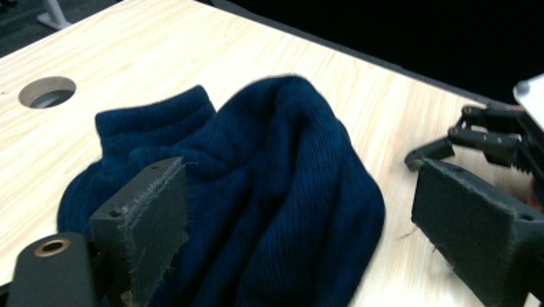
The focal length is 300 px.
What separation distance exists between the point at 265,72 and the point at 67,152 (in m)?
0.216

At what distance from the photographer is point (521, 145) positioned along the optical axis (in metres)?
0.214

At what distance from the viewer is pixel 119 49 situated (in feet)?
1.157

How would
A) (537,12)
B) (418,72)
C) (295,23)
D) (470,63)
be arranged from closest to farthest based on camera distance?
(537,12) < (470,63) < (418,72) < (295,23)

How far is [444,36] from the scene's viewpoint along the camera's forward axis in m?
1.023

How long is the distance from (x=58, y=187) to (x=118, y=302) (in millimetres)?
209

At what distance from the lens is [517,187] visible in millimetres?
277

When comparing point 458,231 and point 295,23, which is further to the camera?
point 295,23

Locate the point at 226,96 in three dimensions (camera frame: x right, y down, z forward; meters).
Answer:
(-0.049, -0.061, 0.319)

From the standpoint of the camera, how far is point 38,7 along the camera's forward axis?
161.2 centimetres

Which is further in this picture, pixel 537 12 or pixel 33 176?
pixel 537 12

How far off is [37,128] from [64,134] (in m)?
0.026

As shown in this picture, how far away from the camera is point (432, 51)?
1081 millimetres

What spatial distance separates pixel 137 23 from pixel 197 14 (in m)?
0.082

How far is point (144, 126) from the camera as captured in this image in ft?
0.790

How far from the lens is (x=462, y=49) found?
1021 mm

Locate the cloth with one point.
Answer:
(272, 190)

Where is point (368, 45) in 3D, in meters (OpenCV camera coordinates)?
(0.393, -0.439, 1.204)
